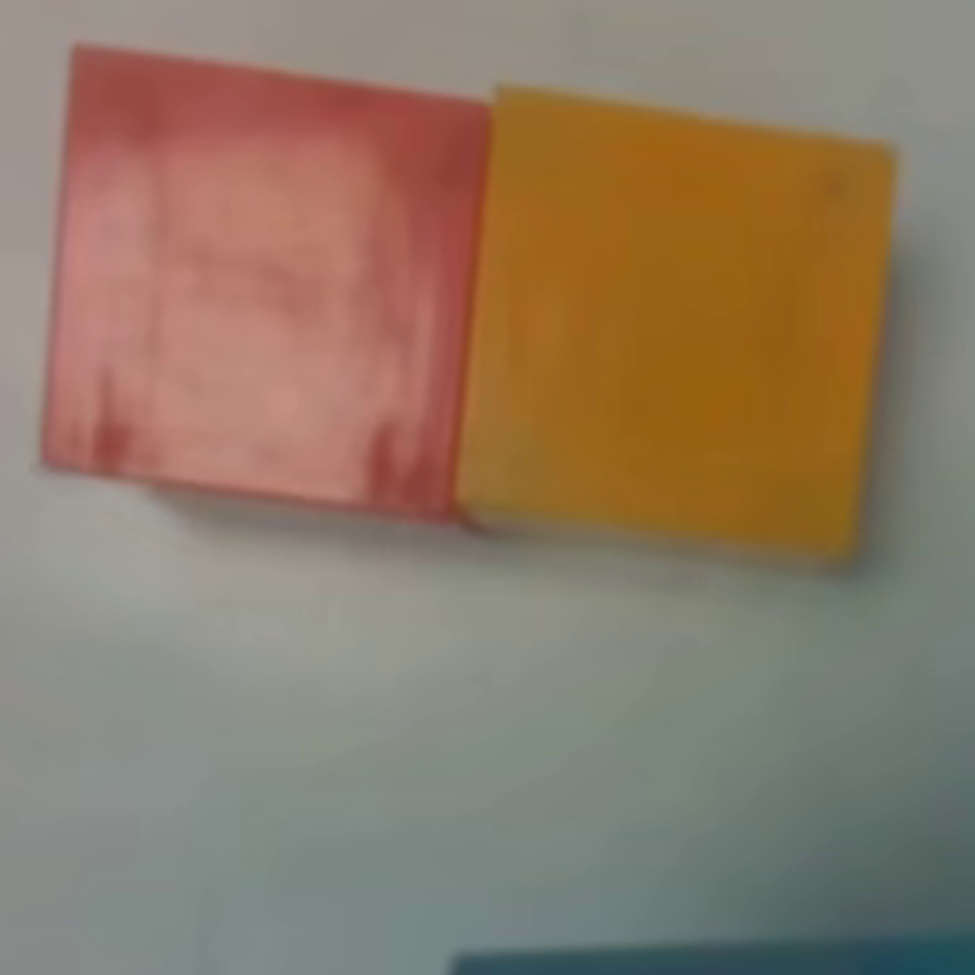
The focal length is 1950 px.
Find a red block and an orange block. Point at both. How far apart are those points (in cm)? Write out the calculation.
Red block: at (265, 262), depth ≈ 19.6 cm
Orange block: at (680, 271), depth ≈ 19.7 cm
Offset across the image ≈ 4.1 cm
Depth offset = 19.7 - 19.6 = 0.1 cm
Total distance = √(offset across the image² + depth offset²) = √(4.1² + 0.1²) = 4.1 cm
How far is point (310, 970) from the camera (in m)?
0.234
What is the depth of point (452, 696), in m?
0.234
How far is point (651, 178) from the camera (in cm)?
19.6
